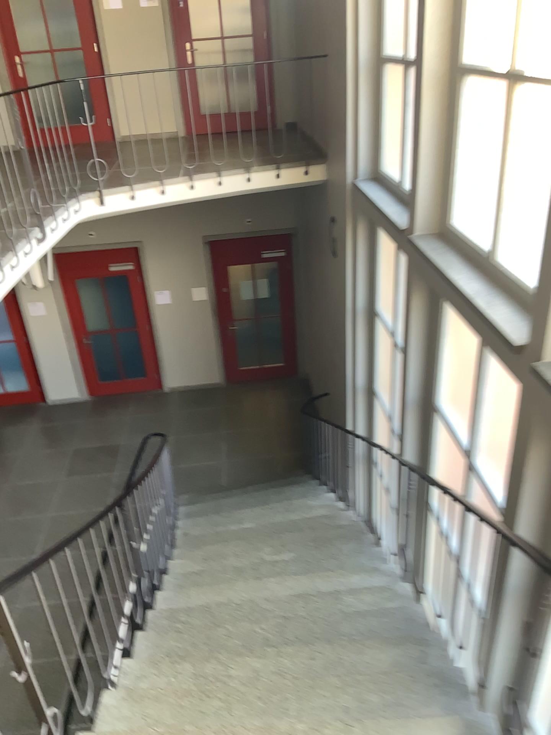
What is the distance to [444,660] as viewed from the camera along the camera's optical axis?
2812mm

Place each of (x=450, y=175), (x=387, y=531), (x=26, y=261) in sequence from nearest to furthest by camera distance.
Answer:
(x=450, y=175) → (x=26, y=261) → (x=387, y=531)

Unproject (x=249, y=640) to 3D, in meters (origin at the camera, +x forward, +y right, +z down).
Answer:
(3.24, -0.14, 1.44)

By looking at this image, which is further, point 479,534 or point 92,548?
point 92,548

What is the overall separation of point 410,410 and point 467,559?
6.01 ft

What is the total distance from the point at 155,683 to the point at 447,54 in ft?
11.3

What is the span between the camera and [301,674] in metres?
2.86

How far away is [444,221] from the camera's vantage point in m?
3.62

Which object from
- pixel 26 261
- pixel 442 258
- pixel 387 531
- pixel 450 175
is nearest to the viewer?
pixel 442 258

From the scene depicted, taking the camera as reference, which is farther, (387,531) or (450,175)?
(387,531)

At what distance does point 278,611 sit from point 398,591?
744 millimetres

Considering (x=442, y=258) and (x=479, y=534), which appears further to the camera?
(x=442, y=258)

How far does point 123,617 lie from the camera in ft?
10.3

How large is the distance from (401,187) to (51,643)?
364 cm

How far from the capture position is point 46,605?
7.22 ft

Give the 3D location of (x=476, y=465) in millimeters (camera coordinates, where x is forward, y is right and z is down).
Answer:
(3447, 1116, 557)

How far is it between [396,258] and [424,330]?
575mm

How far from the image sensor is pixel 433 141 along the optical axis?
344cm

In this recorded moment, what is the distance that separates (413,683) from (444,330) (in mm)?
1991

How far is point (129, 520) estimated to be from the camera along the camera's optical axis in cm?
340

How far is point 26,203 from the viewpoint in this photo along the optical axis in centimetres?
425

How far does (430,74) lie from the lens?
3.32m

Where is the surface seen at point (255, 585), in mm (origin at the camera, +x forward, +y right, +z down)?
(4027, -138, 1438)
